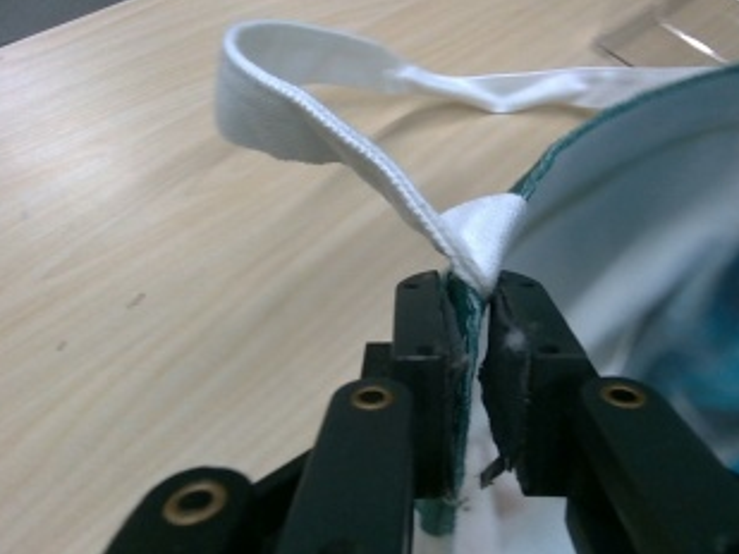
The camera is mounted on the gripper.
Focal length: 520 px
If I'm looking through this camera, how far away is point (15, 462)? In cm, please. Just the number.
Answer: 21.4
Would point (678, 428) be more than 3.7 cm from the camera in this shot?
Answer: yes
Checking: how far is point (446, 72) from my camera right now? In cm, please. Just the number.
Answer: 32.5
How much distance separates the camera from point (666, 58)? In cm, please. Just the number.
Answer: 33.1
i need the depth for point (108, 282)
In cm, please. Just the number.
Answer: 25.4
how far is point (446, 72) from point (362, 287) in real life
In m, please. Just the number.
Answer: 0.163
